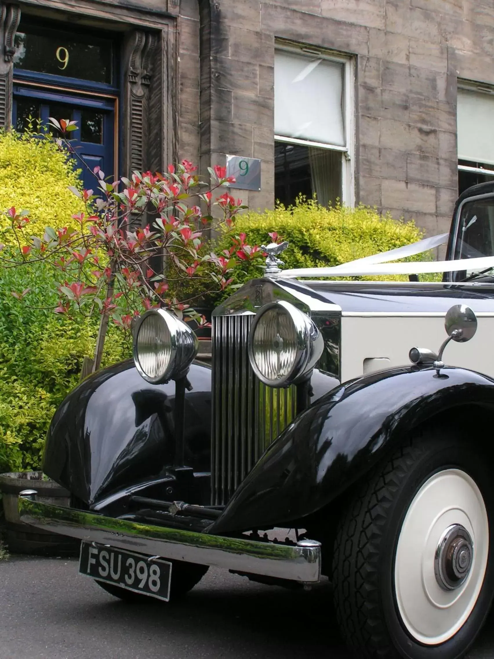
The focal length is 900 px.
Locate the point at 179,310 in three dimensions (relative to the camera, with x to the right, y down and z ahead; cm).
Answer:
(-41, -12, 551)

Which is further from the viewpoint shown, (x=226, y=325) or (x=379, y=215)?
(x=379, y=215)

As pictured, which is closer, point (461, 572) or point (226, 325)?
point (461, 572)

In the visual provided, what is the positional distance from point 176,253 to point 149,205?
1.20 metres

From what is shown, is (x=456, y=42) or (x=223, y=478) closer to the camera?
(x=223, y=478)

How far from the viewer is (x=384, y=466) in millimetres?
2873

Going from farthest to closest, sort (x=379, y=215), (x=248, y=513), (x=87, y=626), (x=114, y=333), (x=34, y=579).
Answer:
(x=379, y=215)
(x=114, y=333)
(x=34, y=579)
(x=87, y=626)
(x=248, y=513)

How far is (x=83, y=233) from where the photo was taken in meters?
6.20

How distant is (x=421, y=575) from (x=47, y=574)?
7.51ft

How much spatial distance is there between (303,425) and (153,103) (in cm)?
684

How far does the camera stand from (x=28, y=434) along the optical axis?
5.25 m

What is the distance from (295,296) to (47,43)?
254 inches

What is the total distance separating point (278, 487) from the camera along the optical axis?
2.85 m

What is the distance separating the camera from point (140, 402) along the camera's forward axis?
3902 mm

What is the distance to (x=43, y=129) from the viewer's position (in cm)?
844

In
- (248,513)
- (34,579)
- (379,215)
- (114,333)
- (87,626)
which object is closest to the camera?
(248,513)

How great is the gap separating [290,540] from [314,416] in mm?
428

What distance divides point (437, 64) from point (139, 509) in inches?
342

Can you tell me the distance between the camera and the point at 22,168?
24.2ft

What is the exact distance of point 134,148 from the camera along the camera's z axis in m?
9.05

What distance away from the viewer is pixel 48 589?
418 cm

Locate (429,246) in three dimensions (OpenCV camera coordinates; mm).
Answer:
(1046, -473, 5184)

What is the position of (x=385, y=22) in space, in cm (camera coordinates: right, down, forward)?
(160, -355, 1046)
